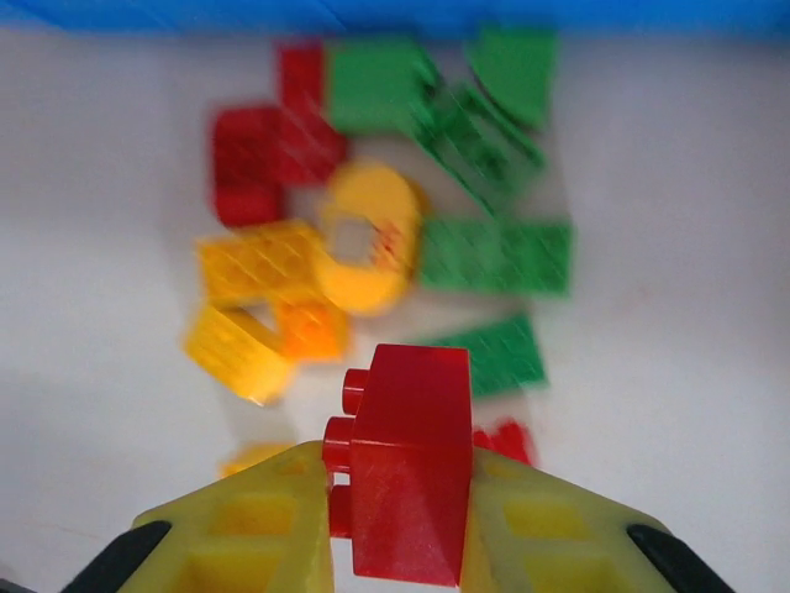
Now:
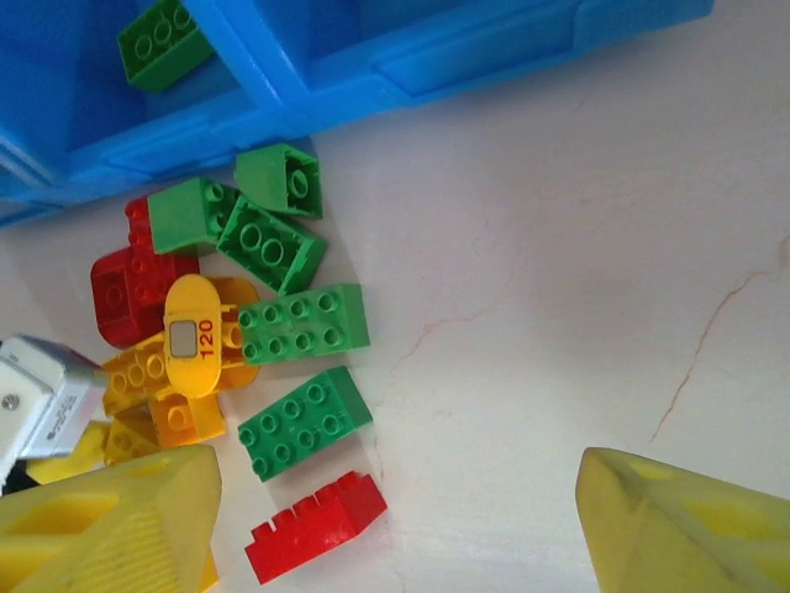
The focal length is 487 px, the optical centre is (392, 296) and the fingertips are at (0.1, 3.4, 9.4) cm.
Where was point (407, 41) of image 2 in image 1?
out of view
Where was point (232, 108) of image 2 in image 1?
out of view
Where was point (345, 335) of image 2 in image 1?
[560, 280]
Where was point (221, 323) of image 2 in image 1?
[411, 235]
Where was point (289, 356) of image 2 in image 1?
[480, 287]
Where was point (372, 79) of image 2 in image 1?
out of view
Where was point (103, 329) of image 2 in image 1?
[214, 199]
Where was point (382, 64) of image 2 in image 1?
out of view
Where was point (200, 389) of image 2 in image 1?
[364, 306]
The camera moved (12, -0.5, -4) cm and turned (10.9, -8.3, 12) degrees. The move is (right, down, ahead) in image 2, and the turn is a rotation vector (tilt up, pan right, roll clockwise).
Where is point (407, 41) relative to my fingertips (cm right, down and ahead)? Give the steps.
Same point in image 1: out of view, so can't triangulate
Estimated depth ≈ 17.4 cm
Right of the camera = (x − centre x) × depth ÷ focal length = (407 − 392) × 17.4 ÷ 487 = 0.5 cm
Down from the camera = (y − centre y) × depth ÷ focal length = (41 − 296) × 17.4 ÷ 487 = -9.1 cm
Offset = (right, down, depth) − fingertips = (0.5, -9.1, 17.4) − (0.1, 3.4, 9.4) = (0.4, -12.5, 8.0) cm
Is that point where the fingertips would close? no
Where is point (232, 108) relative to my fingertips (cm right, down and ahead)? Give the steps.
Same point in image 1: out of view, so can't triangulate
Estimated depth ≈ 20.7 cm
Right of the camera = (x − centre x) × depth ÷ focal length = (232 − 392) × 20.7 ÷ 487 = -6.8 cm
Down from the camera = (y − centre y) × depth ÷ focal length = (108 − 296) × 20.7 ÷ 487 = -8.0 cm
Offset = (right, down, depth) − fingertips = (-6.8, -8.0, 20.7) − (0.1, 3.4, 9.4) = (-6.9, -11.4, 11.3) cm
Is that point where the fingertips would close? no
